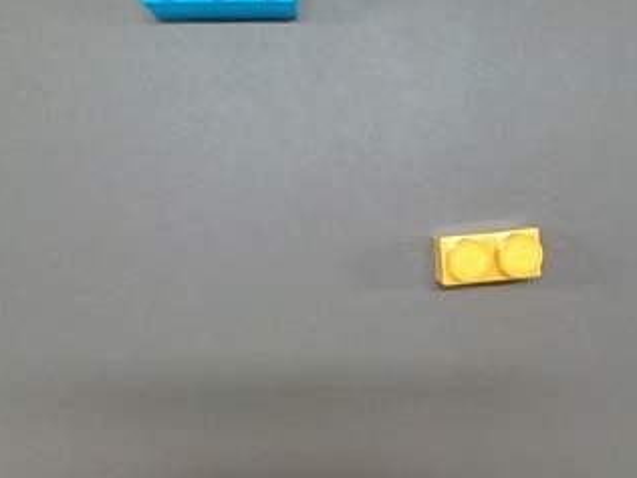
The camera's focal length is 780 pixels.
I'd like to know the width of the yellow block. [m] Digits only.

0.032

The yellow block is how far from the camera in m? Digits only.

0.483

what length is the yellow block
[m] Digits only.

0.063

